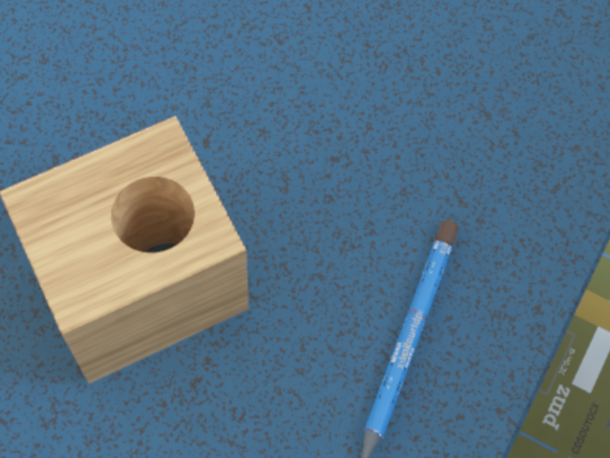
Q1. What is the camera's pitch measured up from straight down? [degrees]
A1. about 23°

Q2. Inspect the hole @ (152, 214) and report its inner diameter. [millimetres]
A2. about 31 mm

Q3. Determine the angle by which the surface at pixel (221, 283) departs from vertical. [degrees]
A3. about 0°

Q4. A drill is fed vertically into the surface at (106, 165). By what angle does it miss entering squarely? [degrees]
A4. about 0°

